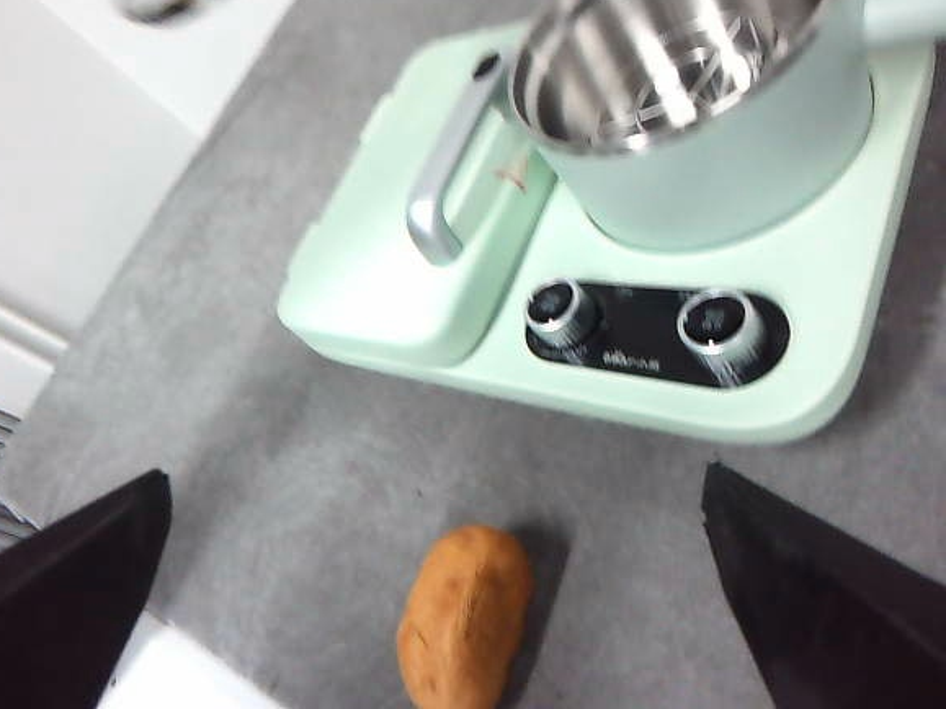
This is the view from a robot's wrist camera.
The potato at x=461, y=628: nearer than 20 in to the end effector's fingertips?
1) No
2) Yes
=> 2)
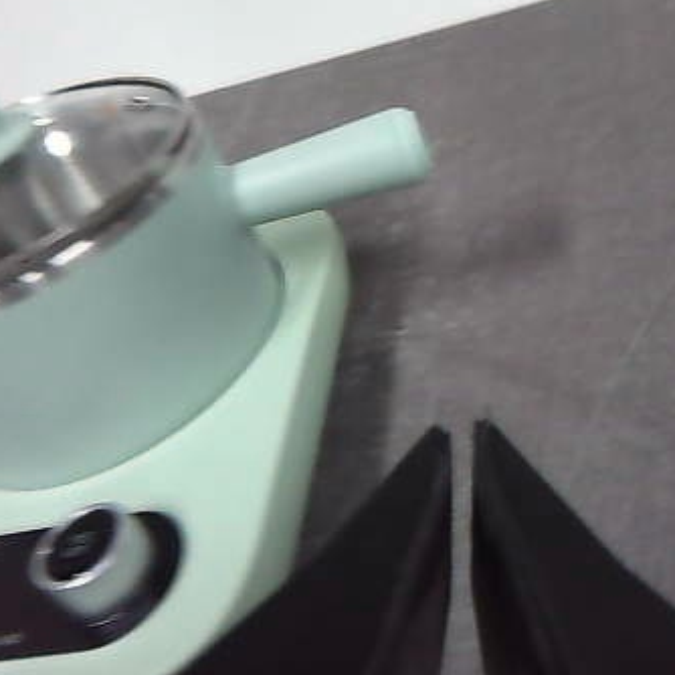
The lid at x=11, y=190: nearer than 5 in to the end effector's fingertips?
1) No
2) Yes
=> 1)
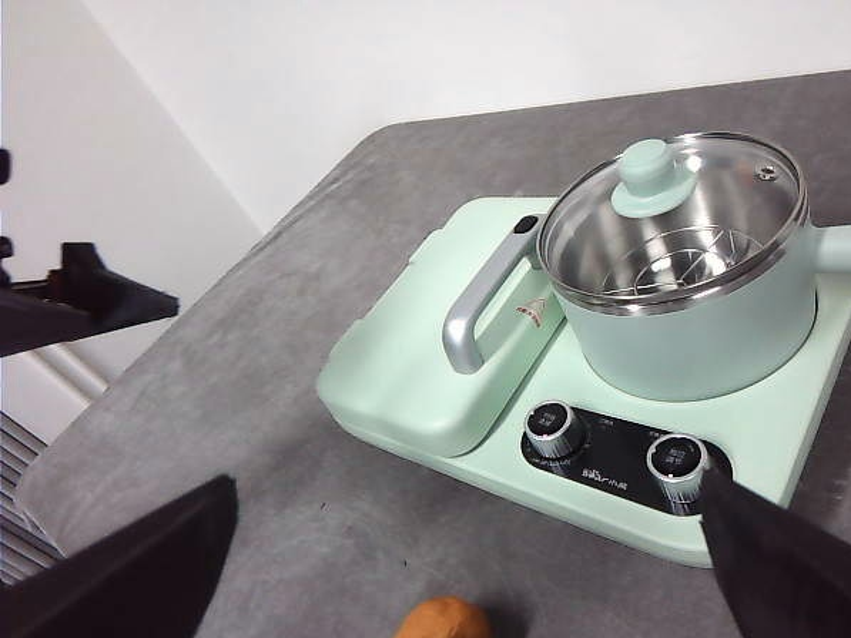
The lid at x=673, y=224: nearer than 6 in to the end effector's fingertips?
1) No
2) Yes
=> 1)
